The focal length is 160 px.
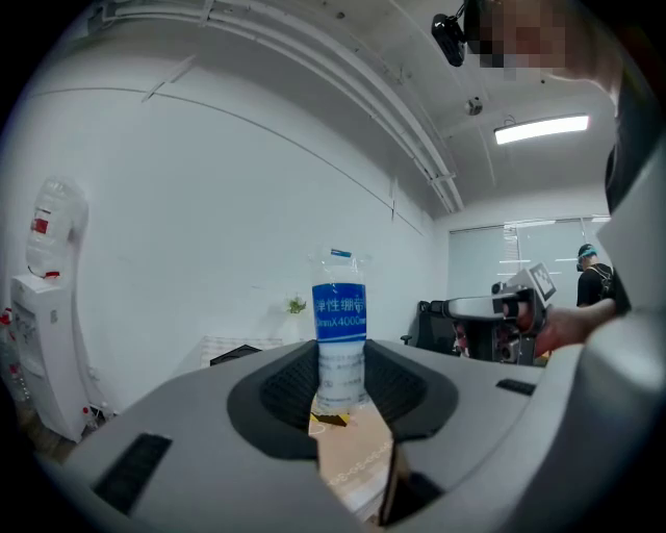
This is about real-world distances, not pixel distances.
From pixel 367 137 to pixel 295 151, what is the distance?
1135 millimetres

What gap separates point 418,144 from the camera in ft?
4.484

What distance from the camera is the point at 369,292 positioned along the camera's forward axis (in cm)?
145.5

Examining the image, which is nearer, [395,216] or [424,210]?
[395,216]

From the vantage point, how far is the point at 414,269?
6.692ft

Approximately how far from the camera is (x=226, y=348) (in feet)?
2.015

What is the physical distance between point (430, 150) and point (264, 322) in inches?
87.81

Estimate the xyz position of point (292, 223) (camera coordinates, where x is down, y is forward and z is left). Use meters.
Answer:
(-0.283, 1.014, 0.285)

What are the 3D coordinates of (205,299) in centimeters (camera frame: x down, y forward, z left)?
(18.1, 69.0, 69.3)

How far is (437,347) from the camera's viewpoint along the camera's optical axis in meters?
1.520

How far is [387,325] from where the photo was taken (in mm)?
1639

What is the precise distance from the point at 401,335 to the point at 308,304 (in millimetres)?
1426

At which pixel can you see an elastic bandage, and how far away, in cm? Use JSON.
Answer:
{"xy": [340, 331], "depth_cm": 9.9}

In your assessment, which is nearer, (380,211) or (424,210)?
(380,211)

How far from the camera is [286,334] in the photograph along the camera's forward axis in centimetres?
82.3

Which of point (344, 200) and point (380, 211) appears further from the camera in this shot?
point (380, 211)

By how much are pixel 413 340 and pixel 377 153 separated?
260.6 cm

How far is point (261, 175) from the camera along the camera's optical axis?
34.60 inches
